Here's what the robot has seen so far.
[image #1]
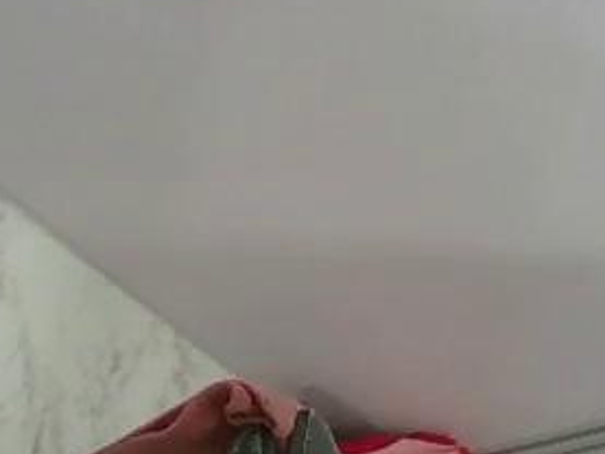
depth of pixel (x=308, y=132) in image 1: 0.73 metres.
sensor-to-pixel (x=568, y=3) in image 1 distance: 0.63 metres.
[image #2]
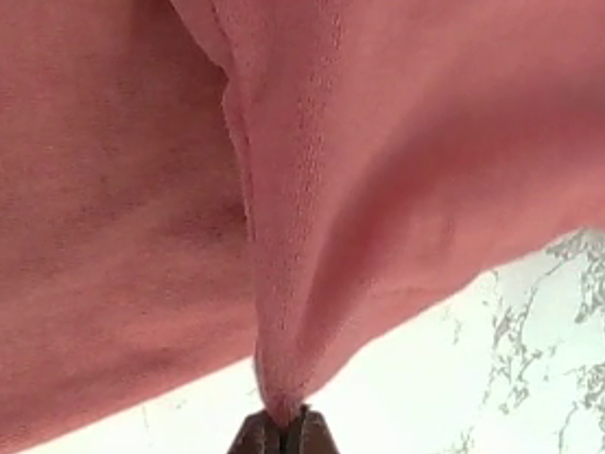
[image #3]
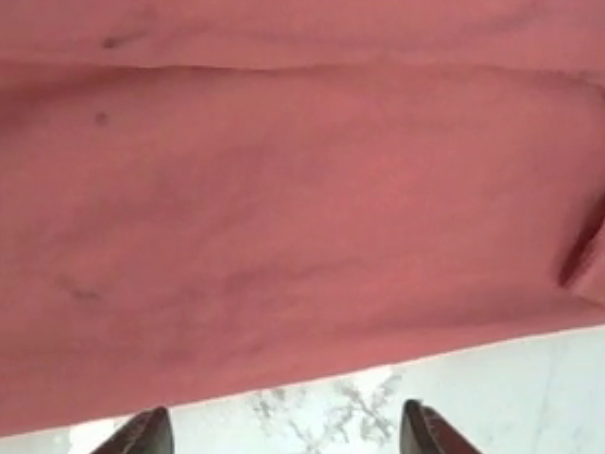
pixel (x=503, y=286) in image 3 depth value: 0.34 metres.
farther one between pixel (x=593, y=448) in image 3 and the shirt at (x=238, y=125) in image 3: Pixel (x=593, y=448) in image 3.
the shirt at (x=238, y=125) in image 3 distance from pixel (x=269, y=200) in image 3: 0.03 metres.
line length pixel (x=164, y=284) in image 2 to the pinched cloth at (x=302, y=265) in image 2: 0.05 metres.
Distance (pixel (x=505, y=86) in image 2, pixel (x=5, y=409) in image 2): 0.13 metres.
